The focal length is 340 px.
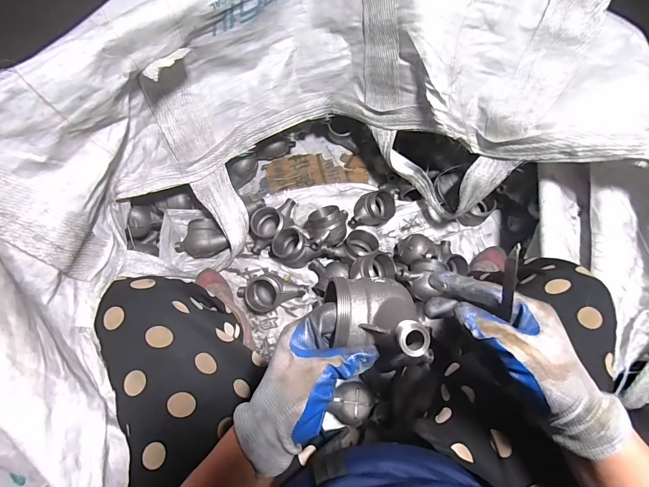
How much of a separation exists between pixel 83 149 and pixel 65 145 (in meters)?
0.04

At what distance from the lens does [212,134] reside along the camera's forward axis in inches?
31.15

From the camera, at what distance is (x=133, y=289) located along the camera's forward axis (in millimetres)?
391

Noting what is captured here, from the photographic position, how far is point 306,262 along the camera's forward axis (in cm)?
81.7

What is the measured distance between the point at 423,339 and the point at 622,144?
563 millimetres

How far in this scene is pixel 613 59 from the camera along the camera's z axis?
60.5cm

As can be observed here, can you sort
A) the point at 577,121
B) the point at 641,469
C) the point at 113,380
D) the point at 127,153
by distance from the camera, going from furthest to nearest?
the point at 127,153 → the point at 577,121 → the point at 113,380 → the point at 641,469

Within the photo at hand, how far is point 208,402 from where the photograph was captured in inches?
14.75

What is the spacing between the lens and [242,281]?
85.1 centimetres

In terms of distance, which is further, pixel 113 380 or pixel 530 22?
pixel 530 22

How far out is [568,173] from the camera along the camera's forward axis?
718 millimetres

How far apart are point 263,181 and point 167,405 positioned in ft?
2.31

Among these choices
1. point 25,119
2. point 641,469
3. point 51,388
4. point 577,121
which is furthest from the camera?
point 577,121

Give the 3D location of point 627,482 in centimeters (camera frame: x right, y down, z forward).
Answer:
(22.0, 17.4, 24.8)

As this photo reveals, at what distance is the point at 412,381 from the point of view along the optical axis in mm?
647

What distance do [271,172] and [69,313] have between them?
57.3 cm

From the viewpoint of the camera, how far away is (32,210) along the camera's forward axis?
58.6cm

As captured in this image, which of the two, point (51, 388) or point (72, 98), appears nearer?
point (51, 388)

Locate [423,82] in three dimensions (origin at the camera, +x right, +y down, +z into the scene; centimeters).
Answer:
(20.0, -32.2, 68.4)

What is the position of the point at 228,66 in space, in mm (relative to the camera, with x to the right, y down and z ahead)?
(-215, -396, 762)

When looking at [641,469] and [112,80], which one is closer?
[641,469]

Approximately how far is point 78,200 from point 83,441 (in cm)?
40.6

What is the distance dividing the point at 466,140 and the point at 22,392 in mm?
844
